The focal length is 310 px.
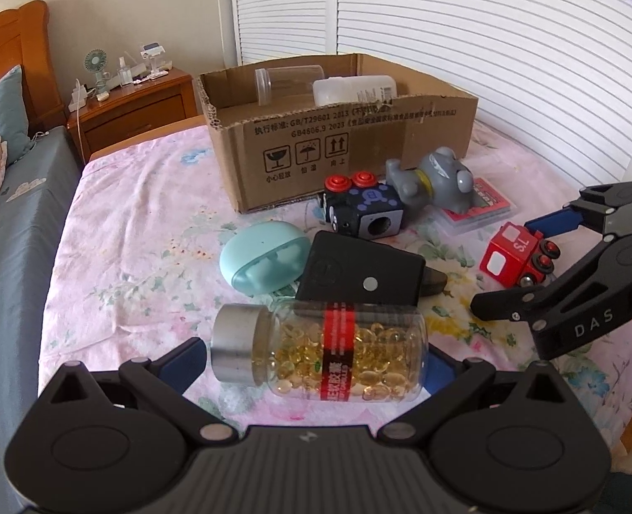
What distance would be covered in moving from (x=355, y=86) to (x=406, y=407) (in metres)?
0.317

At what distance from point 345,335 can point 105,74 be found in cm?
133.2

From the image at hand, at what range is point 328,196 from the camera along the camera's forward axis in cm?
21.4

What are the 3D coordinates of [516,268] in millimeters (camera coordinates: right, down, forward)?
(131, 7, 173)

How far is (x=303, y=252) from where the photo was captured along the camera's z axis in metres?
0.192

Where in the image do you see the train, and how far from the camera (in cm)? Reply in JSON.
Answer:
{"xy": [518, 254], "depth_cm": 17.2}

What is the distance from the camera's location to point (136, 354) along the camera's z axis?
0.156 m

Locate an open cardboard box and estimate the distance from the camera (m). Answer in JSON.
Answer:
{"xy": [353, 154], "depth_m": 0.240}

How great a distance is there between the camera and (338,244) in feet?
0.585

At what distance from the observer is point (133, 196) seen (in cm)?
26.6

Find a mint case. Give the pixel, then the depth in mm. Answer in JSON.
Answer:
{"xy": [266, 256], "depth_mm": 183}

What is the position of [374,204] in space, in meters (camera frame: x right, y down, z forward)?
(0.039, -0.035, 0.205)

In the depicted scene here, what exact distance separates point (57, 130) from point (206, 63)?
77.9cm

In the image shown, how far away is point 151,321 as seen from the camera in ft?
0.565

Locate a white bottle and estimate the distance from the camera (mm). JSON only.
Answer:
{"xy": [353, 91], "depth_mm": 307}

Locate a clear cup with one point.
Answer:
(291, 85)

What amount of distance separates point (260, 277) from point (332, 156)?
0.114 metres

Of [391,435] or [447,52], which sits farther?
[447,52]

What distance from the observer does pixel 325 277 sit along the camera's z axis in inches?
6.76

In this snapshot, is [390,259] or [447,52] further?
[447,52]

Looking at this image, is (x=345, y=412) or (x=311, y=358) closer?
(x=311, y=358)

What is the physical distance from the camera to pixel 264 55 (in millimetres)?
1053
